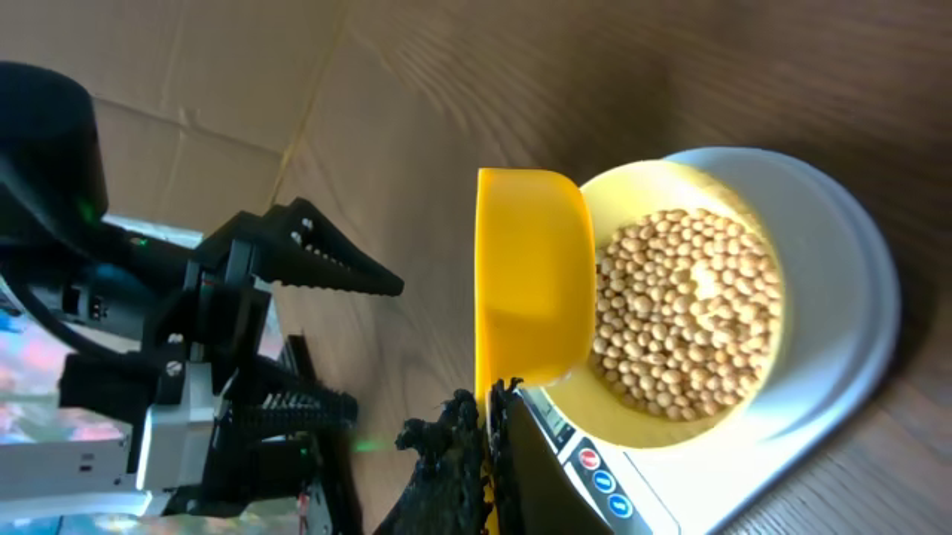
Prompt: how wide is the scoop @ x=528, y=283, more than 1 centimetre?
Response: yes

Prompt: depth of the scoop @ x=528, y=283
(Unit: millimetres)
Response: approximately 120 millimetres

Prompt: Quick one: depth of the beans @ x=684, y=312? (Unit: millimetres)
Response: approximately 211 millimetres

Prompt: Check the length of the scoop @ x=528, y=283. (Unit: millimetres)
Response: approximately 59 millimetres

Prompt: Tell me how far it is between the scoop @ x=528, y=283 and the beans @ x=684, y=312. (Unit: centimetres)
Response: approximately 12.2 centimetres

